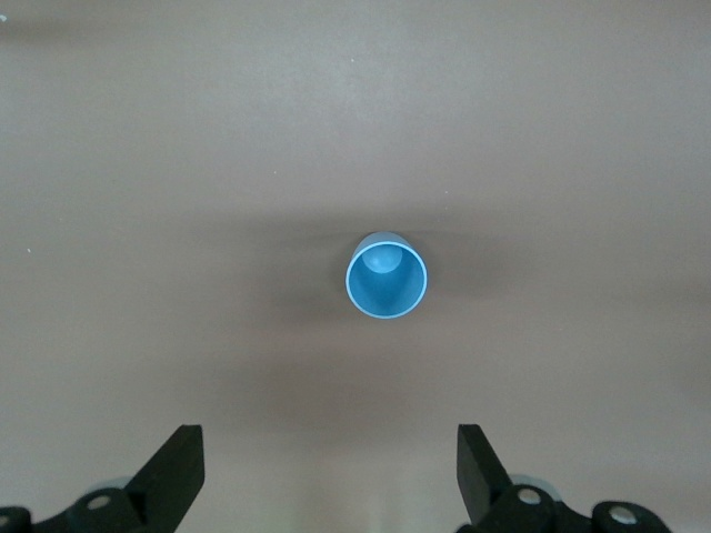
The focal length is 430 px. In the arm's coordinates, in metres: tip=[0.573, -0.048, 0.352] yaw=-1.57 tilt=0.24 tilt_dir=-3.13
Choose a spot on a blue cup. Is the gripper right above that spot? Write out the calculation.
Blue cup: at (386, 277)
Where the gripper would land: (348, 227)
Gap right in the picture ~ 0.043 m
Gap up in the picture ~ -0.059 m
Picture right, in the arm's axes = (cos(yaw), sin(yaw)) = (cos(-1.57), sin(-1.57)) = (0.001, -1.000)
Picture up, in the arm's axes = (-sin(yaw), cos(yaw)) = (1.000, 0.001)
Move = gap right * picture right + gap up * picture up = 0.043 * (0.001, -1.000) + (-0.059) * (1.000, 0.001) = (-0.059, -0.043) m
Target = tip + move = (0.573, -0.048) + (-0.059, -0.043) = (0.514, -0.091) m
Length of the move = sqrt((-0.059)**2 + (-0.043)**2) = 0.073 m
Lined up (within 0.02 m)? 0.073 >= 0.02, so no
